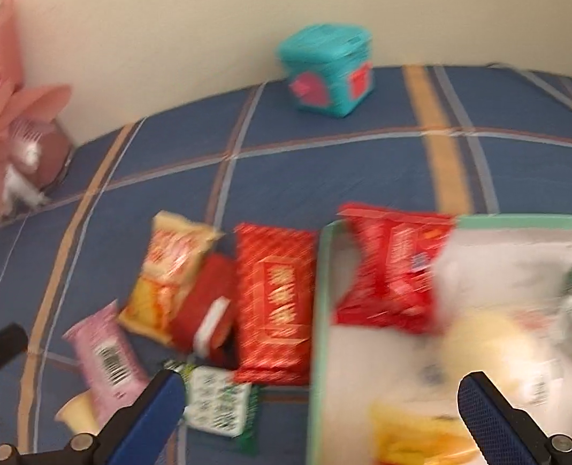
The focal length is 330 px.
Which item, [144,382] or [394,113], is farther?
[394,113]

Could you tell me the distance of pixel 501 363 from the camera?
5.31 inches

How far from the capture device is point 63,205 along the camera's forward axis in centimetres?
42.3

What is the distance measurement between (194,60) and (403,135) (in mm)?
307

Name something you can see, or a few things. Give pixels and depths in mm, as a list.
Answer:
- red bag (391,267): 177 mm

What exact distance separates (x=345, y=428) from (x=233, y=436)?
7.1 cm

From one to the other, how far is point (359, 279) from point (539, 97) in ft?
1.151

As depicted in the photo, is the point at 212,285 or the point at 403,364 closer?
the point at 403,364

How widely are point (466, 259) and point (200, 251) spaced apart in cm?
20.2

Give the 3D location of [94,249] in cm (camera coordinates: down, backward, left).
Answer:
(1.2, -33.5, 22.1)

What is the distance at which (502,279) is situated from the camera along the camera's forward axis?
0.196 metres

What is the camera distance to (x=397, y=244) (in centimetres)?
18.4

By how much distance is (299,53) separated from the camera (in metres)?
0.295

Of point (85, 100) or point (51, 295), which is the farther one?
point (85, 100)

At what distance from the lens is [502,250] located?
0.208 meters

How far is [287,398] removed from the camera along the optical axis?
7.68 inches

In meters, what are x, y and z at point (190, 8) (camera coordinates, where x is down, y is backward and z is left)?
(-0.296, -0.345, 0.130)

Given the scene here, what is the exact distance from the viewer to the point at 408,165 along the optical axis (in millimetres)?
273
